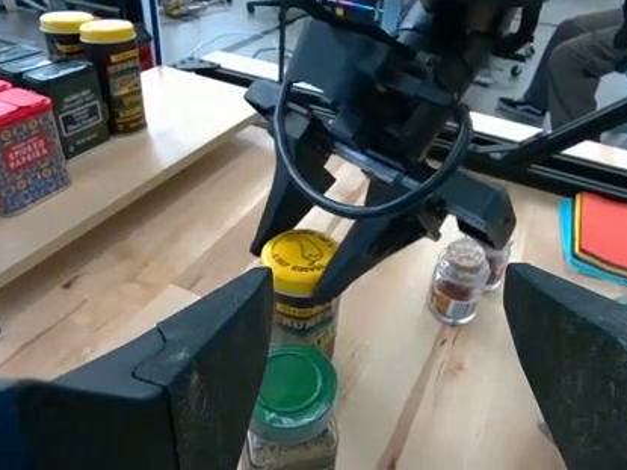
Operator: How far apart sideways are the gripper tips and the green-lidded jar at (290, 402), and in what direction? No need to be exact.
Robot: 3 cm left
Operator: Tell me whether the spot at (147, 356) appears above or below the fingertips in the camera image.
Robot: below
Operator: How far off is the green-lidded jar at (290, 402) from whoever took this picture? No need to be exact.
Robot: 21 cm
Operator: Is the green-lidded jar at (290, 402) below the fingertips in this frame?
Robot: yes
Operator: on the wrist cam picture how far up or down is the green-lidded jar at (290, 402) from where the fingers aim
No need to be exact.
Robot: 10 cm down
